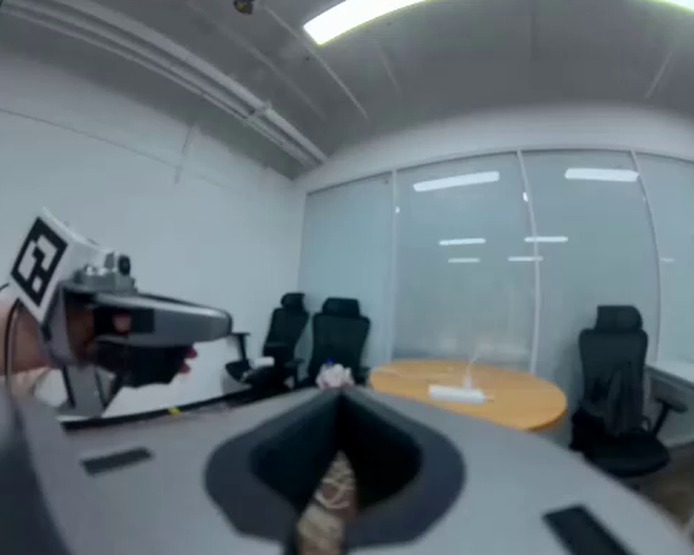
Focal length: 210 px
(1) distance from camera to point column 350, row 304? I need it in m. Return JSON.
Solution: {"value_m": 1.85}
(2) Seen from the camera, which is farther off, point column 413, row 248 or point column 483, row 331? Return JSON.
Solution: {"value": "point column 413, row 248"}
(3) How far into the scene is point column 292, row 284, counting from the camera? I need it in m. Return JSON.
Solution: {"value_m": 2.42}
(4) How far is point column 242, row 126 from where the picture was taken? I need it in m. Return JSON.
Solution: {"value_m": 1.97}
(5) Looking at this photo, what's the depth of point column 309, row 240? I need it in m. Return JSON.
Solution: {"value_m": 2.35}
(6) Between point column 350, row 200 and point column 350, row 304, what's the distance? I need it in m. Return JSON.
Solution: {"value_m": 1.06}
(7) From where this photo was taken, how far away is point column 350, row 200? I need it in m. Return JSON.
Solution: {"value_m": 2.14}
